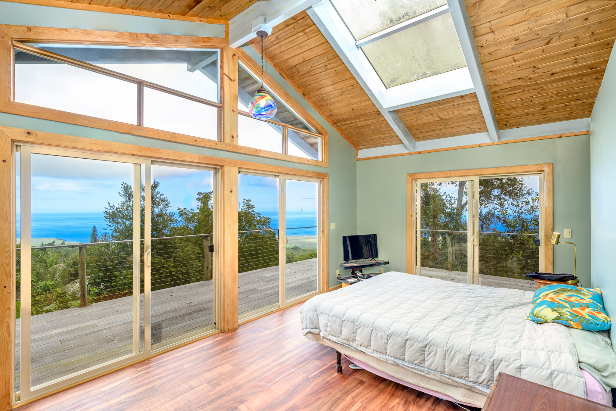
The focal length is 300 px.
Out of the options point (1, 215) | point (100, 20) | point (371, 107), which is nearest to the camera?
point (1, 215)

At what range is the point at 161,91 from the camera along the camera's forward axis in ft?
9.60

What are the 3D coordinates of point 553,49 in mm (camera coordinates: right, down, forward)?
(2286, -1448, 2779)

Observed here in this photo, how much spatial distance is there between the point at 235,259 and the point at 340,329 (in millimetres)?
1531

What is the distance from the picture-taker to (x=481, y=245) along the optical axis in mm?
4242

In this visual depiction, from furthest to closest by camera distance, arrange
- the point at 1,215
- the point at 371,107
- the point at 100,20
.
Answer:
the point at 371,107 > the point at 100,20 > the point at 1,215

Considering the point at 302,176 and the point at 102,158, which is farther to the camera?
the point at 302,176

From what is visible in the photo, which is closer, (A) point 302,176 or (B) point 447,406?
(B) point 447,406

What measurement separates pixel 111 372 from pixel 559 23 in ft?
15.8

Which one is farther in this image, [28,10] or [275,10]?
[275,10]

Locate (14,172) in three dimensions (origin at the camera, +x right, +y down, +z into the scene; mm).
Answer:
(-2098, -235, 2137)

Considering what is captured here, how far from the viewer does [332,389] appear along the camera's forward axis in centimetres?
230

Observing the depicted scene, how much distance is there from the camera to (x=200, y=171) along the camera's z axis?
10.6 ft

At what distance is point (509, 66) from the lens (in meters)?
3.05

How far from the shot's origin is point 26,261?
217 cm

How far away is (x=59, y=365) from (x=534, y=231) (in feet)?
17.0

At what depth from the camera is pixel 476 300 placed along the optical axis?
275cm

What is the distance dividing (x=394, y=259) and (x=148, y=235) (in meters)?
3.70

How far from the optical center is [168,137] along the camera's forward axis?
9.45 feet

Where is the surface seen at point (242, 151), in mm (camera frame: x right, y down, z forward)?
(-768, -626, 3490)

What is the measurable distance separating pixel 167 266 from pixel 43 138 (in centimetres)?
145

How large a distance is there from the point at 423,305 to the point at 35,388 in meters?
3.07

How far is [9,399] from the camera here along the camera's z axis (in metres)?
2.06
